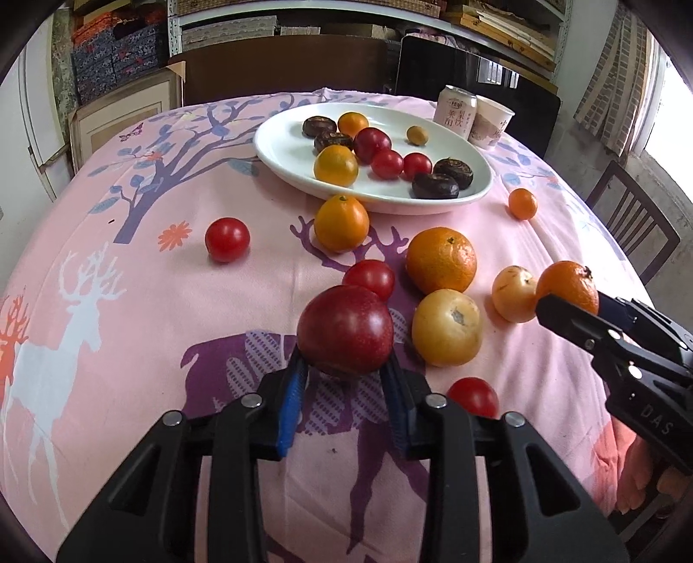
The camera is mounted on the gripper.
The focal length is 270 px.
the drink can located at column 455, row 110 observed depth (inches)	12.4
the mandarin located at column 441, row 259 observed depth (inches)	5.8
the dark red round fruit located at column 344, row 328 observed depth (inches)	3.8
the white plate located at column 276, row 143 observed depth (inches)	10.0
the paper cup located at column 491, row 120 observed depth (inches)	12.5
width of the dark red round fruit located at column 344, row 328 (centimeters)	3.8
